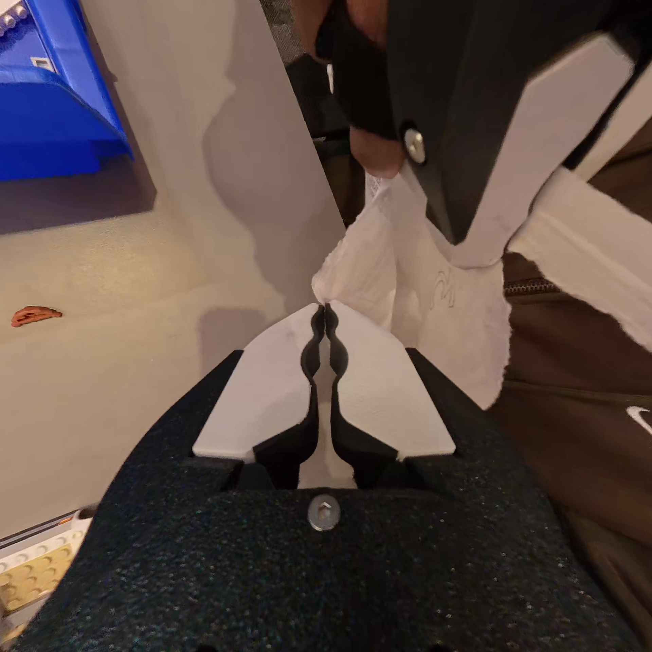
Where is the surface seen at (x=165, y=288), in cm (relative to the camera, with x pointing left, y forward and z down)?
(11.2, 19.0, -2.6)

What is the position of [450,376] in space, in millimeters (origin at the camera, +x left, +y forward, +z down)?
(-55, 122, 23)

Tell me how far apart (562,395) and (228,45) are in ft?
1.14

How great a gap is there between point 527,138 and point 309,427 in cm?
7.6

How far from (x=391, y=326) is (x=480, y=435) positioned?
0.08 metres

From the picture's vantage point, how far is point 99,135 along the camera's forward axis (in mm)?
124

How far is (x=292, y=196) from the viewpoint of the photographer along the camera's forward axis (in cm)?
22.7

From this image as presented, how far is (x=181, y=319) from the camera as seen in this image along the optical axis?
19.6cm

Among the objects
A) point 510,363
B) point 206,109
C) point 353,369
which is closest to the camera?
point 353,369

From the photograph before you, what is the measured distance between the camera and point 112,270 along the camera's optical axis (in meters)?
0.18

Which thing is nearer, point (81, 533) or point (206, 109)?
point (81, 533)

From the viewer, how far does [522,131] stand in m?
0.05

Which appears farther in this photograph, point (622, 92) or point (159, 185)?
point (159, 185)

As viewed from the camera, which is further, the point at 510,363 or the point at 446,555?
the point at 510,363

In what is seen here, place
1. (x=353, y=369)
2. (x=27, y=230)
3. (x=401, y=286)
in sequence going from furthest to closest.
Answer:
(x=27, y=230), (x=401, y=286), (x=353, y=369)

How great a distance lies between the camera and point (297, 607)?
3.9 centimetres

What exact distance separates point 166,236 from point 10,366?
0.12 metres

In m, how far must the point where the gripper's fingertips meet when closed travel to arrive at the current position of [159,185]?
0.14

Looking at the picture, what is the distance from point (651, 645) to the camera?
16.9 centimetres

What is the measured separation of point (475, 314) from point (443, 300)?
0.01 m

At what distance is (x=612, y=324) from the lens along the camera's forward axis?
16.4 cm

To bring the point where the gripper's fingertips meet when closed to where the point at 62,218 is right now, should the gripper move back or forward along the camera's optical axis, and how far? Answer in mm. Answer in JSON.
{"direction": "forward", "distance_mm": 19}

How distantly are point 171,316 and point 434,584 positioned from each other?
202 mm

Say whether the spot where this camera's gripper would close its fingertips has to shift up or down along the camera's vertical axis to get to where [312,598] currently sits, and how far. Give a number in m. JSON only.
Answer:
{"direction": "down", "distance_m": 0.050}

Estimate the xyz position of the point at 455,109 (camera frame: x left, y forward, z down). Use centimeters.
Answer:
(-1.8, 3.8, -3.0)

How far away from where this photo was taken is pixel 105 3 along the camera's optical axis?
0.16 meters

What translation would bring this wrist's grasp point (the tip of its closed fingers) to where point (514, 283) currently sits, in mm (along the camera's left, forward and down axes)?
(-135, 52, -21)
